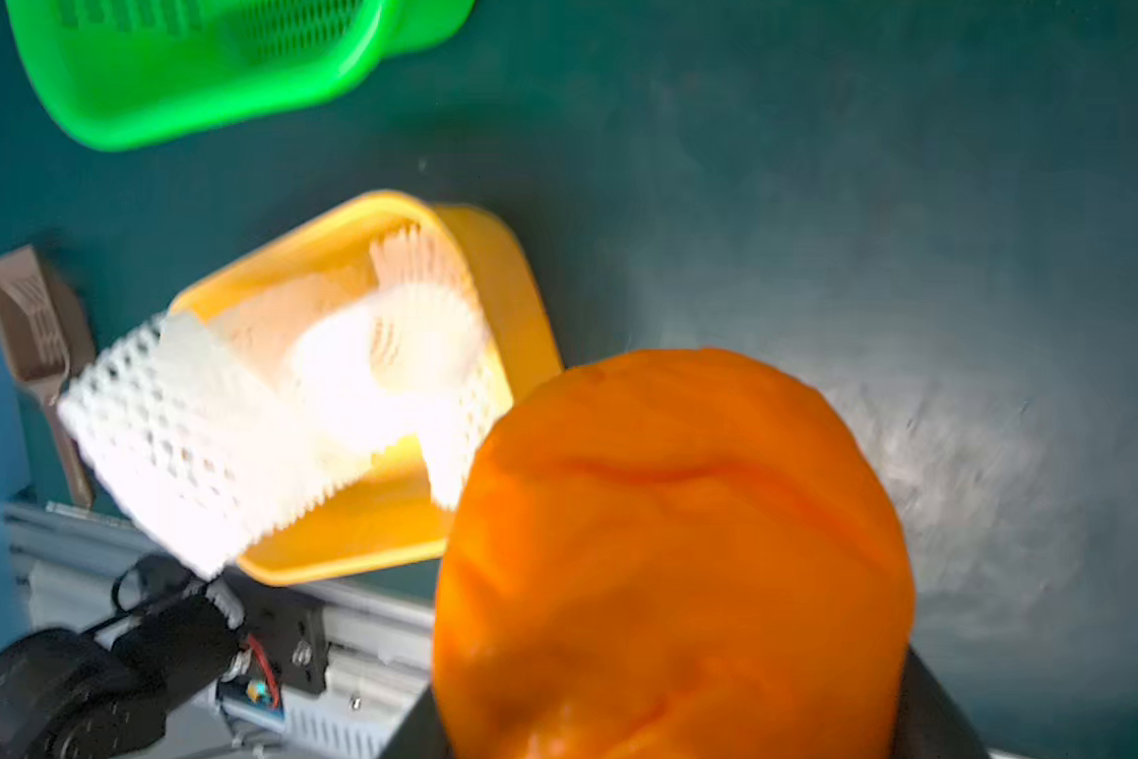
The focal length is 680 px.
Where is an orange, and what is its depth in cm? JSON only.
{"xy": [673, 631], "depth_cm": 7.2}
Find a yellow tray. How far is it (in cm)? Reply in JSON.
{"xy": [381, 524], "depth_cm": 38.5}
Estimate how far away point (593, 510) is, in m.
0.077
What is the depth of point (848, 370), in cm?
31.2
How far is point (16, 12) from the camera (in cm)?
35.4
